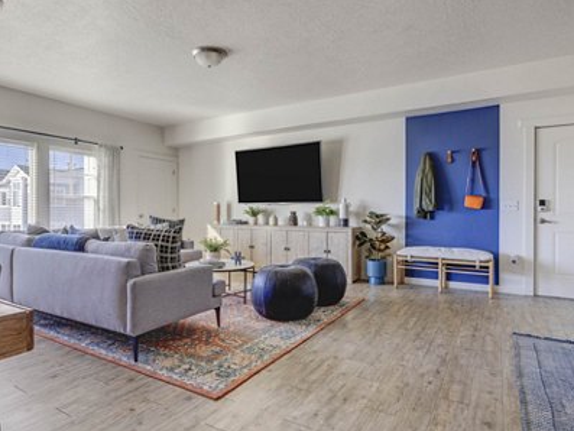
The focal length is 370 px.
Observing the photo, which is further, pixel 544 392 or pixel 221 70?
pixel 221 70

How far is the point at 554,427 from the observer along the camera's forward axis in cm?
195

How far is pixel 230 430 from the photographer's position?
178cm

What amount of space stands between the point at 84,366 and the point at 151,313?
1.78 ft

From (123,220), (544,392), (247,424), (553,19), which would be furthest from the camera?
(123,220)

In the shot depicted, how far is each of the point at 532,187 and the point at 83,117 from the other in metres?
6.21

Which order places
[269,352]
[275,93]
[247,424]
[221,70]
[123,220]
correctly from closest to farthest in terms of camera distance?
[247,424], [269,352], [221,70], [275,93], [123,220]

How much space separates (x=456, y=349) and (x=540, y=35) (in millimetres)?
2926

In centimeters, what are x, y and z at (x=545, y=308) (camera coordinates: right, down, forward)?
(265, 97, 417)

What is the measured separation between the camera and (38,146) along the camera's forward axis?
488 cm

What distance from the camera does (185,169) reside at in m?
7.24

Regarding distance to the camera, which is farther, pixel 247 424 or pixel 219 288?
pixel 219 288

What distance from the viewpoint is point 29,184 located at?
4.82 metres

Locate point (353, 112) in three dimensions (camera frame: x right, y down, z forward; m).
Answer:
(0.89, -1.44, 5.29)

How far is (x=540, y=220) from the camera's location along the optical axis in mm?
4737

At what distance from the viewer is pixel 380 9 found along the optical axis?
3.04m

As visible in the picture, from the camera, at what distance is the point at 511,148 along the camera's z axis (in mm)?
4826

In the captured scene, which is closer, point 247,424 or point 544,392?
point 247,424

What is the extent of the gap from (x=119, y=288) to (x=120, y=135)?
4.40 metres

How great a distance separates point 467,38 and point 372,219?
2523 mm

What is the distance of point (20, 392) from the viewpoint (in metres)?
2.00

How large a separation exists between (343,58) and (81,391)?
376 centimetres

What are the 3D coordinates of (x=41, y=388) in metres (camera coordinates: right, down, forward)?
(-1.47, 1.03, 2.06)
